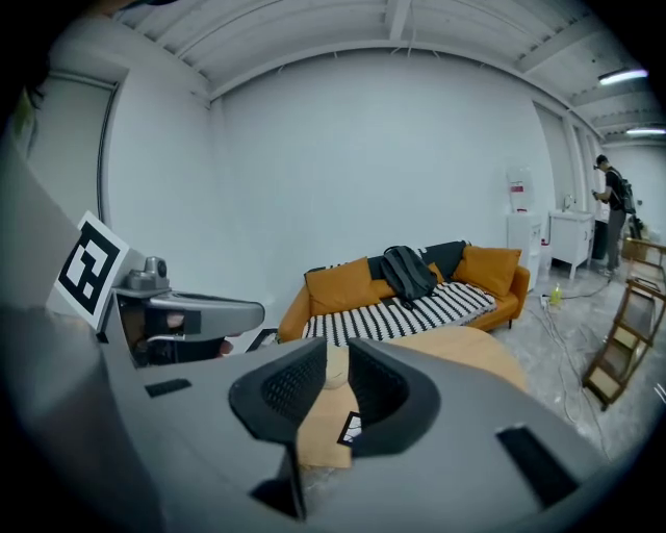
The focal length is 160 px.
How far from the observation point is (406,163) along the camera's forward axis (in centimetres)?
110.7

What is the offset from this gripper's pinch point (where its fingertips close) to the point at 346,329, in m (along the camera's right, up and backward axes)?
(0.068, -0.351, -0.813)

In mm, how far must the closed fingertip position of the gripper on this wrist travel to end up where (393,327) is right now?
862

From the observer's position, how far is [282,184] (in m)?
1.242

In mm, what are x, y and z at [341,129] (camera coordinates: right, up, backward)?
(48, 1133, -1078)

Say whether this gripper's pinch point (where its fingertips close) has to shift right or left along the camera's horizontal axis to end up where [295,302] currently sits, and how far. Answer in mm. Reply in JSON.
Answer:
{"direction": "left", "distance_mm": 290}

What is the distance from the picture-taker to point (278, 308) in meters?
1.548

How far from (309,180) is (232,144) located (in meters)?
0.949

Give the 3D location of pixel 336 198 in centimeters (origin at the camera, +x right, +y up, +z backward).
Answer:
(0.5, 54.4, -123.7)

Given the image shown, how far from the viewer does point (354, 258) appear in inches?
53.36

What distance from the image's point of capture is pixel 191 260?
935 mm

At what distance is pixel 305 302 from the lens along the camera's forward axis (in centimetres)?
112.7

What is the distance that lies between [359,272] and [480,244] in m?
1.250

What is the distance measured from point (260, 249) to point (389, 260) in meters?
1.167

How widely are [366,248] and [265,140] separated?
1364 mm

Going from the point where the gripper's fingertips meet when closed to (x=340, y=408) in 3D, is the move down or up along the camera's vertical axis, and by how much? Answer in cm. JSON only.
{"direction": "down", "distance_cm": 43.0}

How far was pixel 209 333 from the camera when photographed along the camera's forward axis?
0.098m

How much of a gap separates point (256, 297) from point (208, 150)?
5.384 feet

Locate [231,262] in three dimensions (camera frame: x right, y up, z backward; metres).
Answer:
(-0.993, 0.010, -1.325)

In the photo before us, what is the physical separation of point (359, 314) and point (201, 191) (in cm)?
165.8

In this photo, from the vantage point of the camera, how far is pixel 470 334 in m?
0.527

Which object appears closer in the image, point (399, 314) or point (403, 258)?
point (399, 314)

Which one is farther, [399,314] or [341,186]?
[341,186]

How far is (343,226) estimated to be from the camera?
4.237 feet
